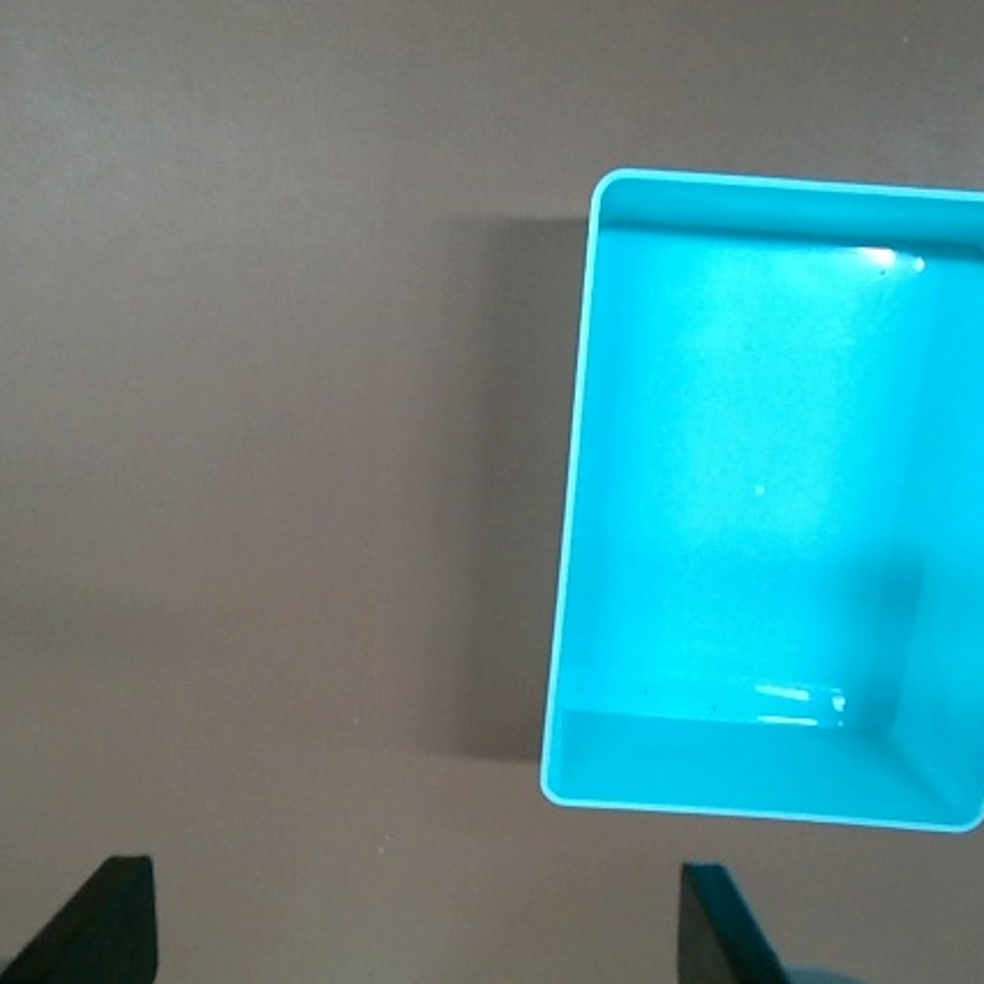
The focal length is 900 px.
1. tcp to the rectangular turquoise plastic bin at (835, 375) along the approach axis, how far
14.4 in
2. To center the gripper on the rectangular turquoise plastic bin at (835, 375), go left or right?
right
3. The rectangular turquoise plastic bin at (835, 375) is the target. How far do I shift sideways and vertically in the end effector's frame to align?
8.6 in right; 4.9 in up
